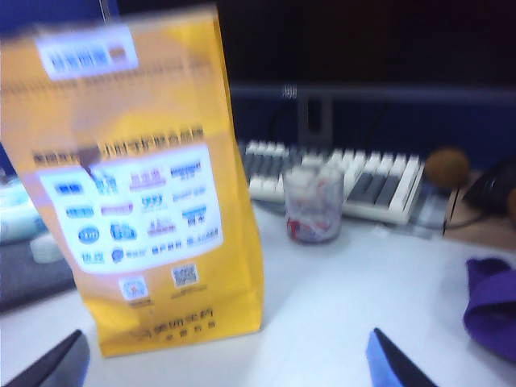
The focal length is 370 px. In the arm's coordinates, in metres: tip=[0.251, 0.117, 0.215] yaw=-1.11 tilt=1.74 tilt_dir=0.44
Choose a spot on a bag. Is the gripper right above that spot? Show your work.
Bag: at (136, 185)
Spot straight below the gripper: below the picture
Offset right in the picture ≈ -0.085 m
Offset up in the picture ≈ 0.167 m
Picture right, in the arm's axes = (cos(yaw), sin(yaw)) = (cos(-1.11), sin(-1.11)) = (0.445, -0.896)
Picture up, in the arm's axes = (-sin(yaw), cos(yaw)) = (0.896, 0.445)
Move = offset right × picture right + offset up × picture up = -0.085 × (0.445, -0.896) + 0.167 × (0.896, 0.445) = (0.112, 0.150) m
Target = tip + move = (0.251, 0.117) + (0.112, 0.150) = (0.363, 0.267) m
Length of the move = √(0.112² + 0.150²) = 0.187 m
Lined up (within 0.02 m)? 0.187 ≥ 0.02, so no
